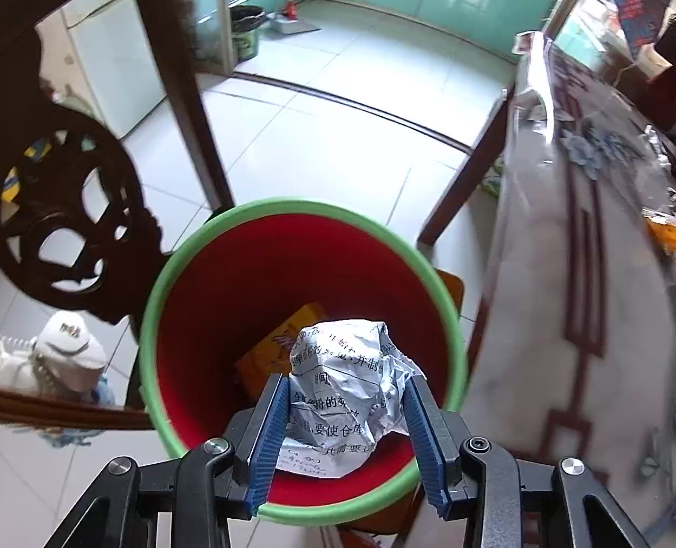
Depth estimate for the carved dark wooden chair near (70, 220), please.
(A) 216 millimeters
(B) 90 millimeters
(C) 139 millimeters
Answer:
(A)
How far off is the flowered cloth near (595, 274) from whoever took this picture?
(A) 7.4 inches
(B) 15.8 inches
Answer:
(A)
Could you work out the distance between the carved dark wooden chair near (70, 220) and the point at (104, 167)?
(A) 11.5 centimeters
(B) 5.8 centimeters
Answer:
(B)
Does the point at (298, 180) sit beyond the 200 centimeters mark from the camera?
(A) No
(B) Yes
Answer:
(A)
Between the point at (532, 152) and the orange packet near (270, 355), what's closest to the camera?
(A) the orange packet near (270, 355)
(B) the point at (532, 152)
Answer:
(B)
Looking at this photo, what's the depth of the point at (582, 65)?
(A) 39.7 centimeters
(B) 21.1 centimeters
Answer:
(A)
